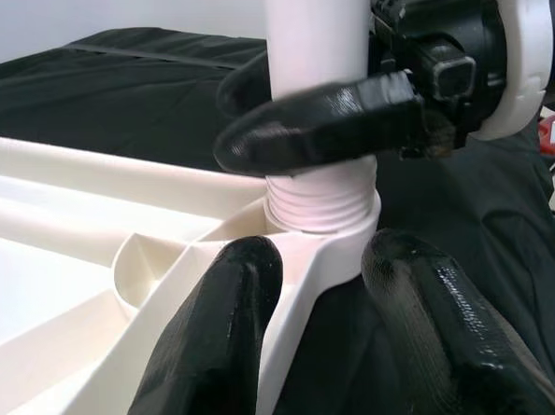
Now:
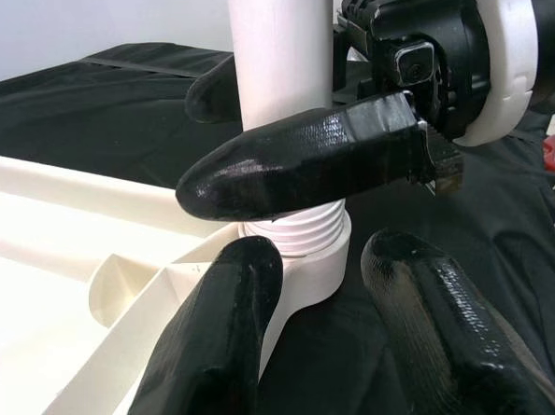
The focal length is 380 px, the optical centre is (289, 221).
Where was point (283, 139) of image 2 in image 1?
moved
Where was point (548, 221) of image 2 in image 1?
[543, 199]
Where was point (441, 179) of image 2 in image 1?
moved
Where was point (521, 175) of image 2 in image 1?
[516, 154]
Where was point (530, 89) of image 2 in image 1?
moved
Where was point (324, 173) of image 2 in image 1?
moved
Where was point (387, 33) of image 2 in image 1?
moved
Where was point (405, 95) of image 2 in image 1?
moved
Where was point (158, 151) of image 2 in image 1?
[145, 137]
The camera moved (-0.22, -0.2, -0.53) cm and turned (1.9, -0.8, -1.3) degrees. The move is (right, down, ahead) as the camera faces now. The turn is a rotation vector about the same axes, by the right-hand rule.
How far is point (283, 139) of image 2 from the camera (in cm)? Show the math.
Match in image 1: it moved, so can't triangulate
Depth ≈ 9.5 cm
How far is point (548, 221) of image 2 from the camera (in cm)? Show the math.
Match in image 1: (543, 199)
Lens distortion: small
Without the rotation = (543, 199) rotated by (-1.9, 0.8, 1.3) degrees = (551, 217)
Parallax in y = 217 - 221 = -4 px, too small to triangulate
Depth ≈ 24.2 cm
